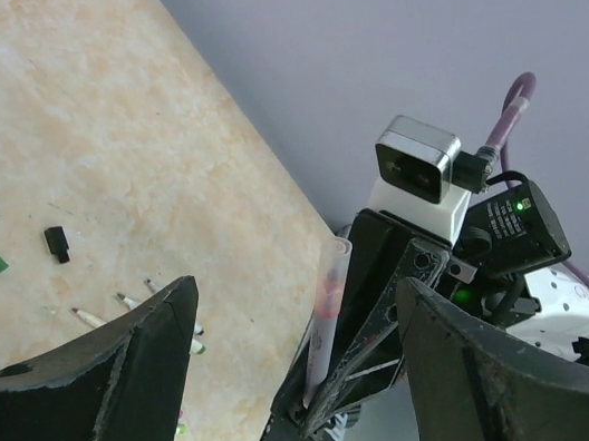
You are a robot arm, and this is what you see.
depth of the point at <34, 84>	44.7 cm
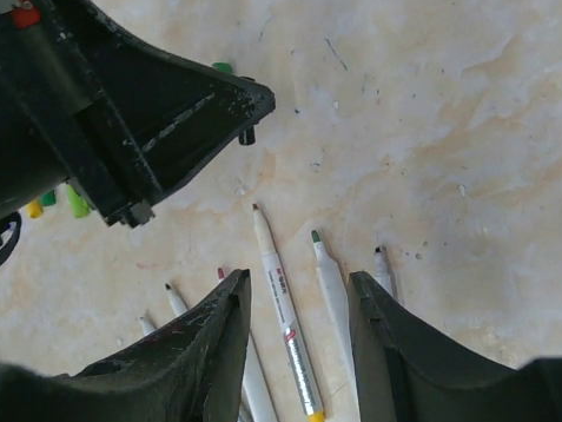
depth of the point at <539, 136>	19.6 cm
